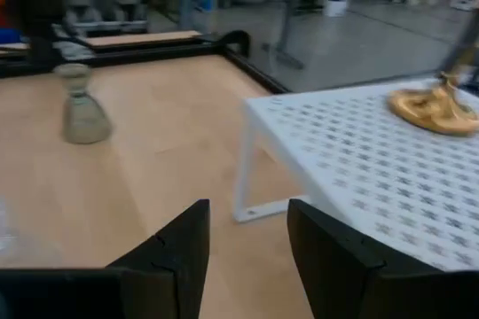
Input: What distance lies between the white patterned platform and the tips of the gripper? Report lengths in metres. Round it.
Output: Around 0.11 m
